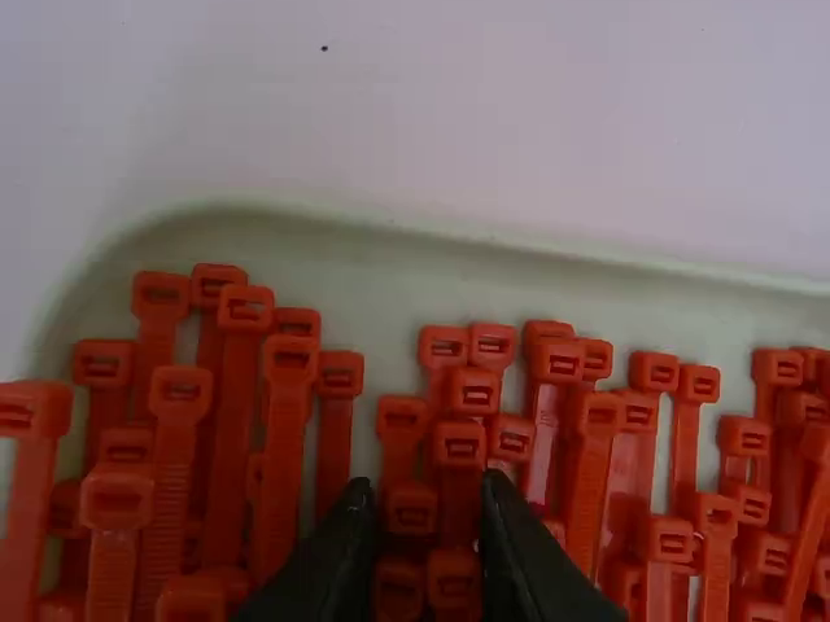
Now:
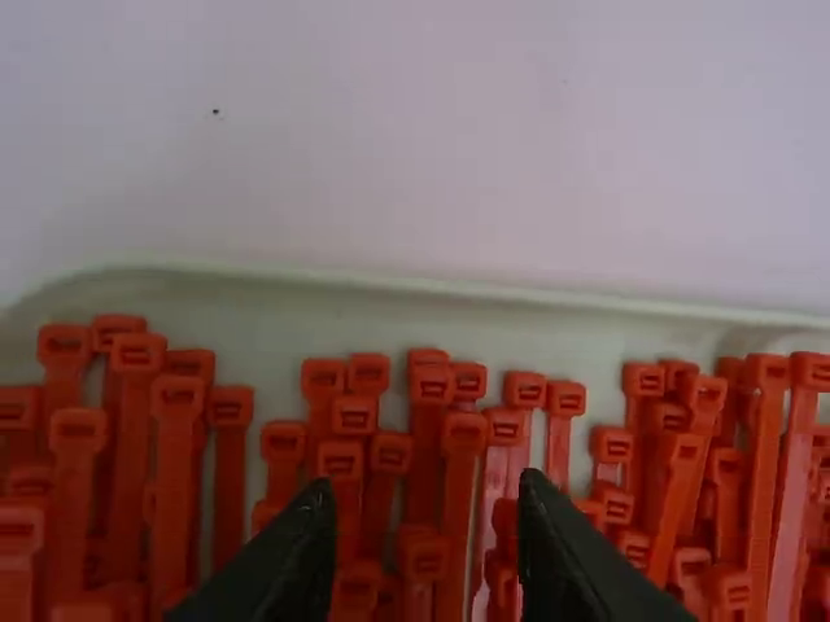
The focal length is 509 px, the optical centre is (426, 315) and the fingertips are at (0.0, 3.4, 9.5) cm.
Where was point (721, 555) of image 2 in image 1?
out of view
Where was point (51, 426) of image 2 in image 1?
[151, 387]
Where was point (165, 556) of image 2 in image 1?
[271, 541]
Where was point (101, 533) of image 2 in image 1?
[201, 511]
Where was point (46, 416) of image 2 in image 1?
[142, 376]
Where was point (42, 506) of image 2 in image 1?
[148, 475]
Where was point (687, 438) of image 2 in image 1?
out of view
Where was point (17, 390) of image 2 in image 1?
[110, 345]
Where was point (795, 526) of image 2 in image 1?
out of view
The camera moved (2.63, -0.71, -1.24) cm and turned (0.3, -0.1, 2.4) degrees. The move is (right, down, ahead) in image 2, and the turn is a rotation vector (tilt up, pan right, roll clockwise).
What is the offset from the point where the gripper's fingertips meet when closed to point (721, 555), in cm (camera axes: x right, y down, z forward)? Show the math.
In image 1: out of view, so can't triangulate
Depth by eye ≈ 11.9 cm
Right of the camera = (x − centre x) × depth ÷ focal length = (721 − 426) × 11.9 ÷ 509 = 6.9 cm
Down from the camera = (y − centre y) × depth ÷ focal length = (555 − 315) × 11.9 ÷ 509 = 5.6 cm
From the fingertips = (right, down, depth) − fingertips = (6.9, 5.6, 11.9) − (0.0, 3.4, 9.5) = (6.9, 2.2, 2.4) cm
Is that point where the fingertips would close? no
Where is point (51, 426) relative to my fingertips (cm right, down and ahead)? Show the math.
In image 1: (151, 387)
Lens distortion: small
Without the rotation = (151, 387) rotated by (-0.3, 0.1, -2.4) degrees = (155, 401)
Shift in x = 155 − 51 = 104 px
Pixels from centre = 155 − 426 = -271 px
Depth = (focal length × move right − pixels from centre × move ahead) ÷ shift = (509 × 2.63 − (-271) × (-1.24)) ÷ 104 = (1338.67 − 336.04) ÷ 104 = 1002.63 ÷ 104 = 9.6 cm
Right of the camera = (x − centre x) × depth ÷ focal length = (51 − 426) × 9.6 ÷ 509 = -7.1 cm
Down from the camera = (y − centre y) × depth ÷ focal length = (426 − 315) × 9.6 ÷ 509 = 2.1 cm
From the fingertips = (right, down, depth) − fingertips = (-7.1, 2.1, 9.6) − (0.0, 3.4, 9.5) = (-7.1, -1.3, 0.1) cm
Is that point where the fingertips would close? no
